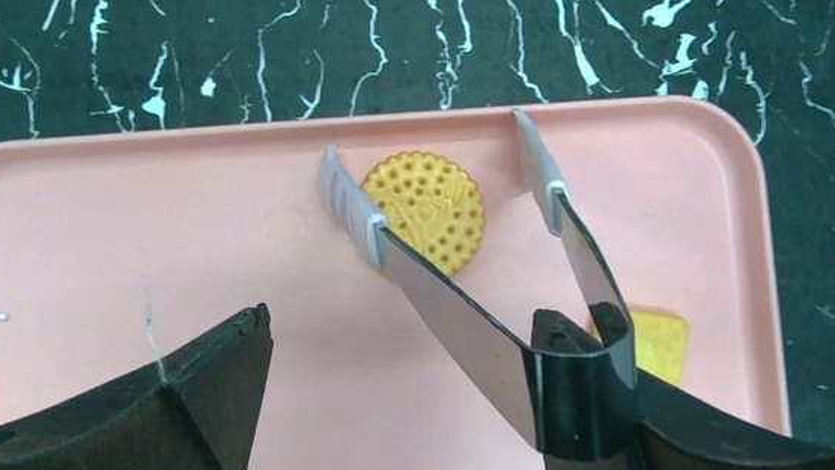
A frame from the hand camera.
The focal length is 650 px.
- Please determine the vector pointing from the gripper's fingertips to the yellow dotted biscuit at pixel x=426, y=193, with components in centimetres along the camera axes (x right, y up, z forward).
= (0.7, 3.7, 8.7)
